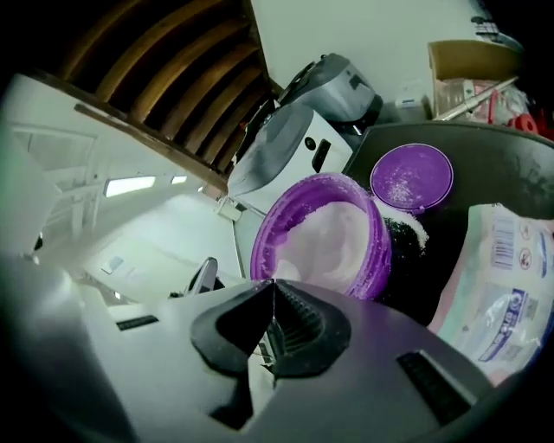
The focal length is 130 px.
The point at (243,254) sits 2.7 m from the camera.
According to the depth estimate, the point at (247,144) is 0.5 m from the camera.
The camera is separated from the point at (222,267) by 2.1 m.
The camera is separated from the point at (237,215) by 4.3 m.
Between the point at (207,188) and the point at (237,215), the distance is 1.7 m.
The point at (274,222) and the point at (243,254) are 2.7 m apart.
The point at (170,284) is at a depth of 1.2 m.
